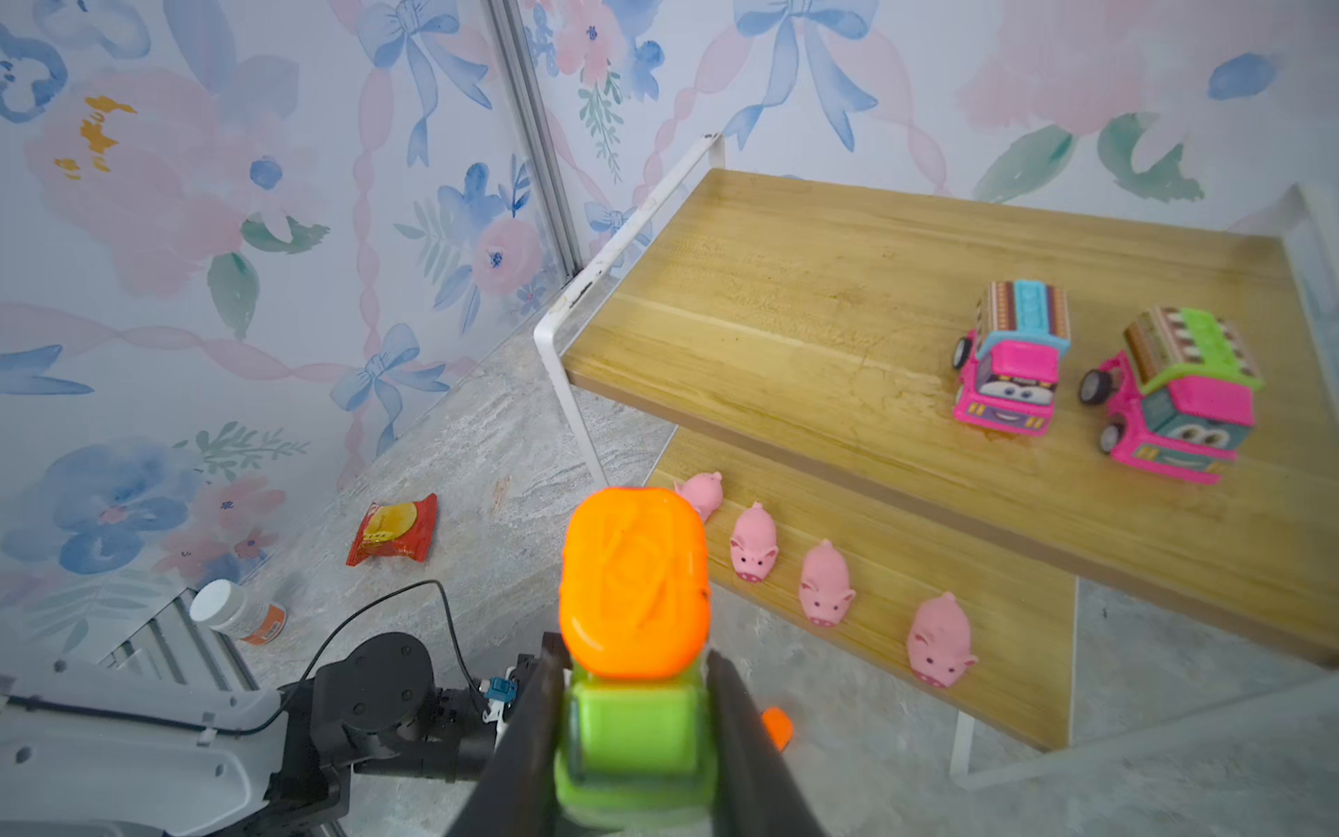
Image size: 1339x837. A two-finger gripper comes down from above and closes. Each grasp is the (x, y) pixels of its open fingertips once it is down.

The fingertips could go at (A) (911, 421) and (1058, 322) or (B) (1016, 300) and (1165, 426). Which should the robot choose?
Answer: A

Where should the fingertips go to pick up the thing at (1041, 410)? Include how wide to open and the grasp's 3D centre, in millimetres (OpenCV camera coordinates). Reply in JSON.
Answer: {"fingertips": [[926, 363], [1069, 387]], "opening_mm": 49, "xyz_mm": [146, -15, 189]}

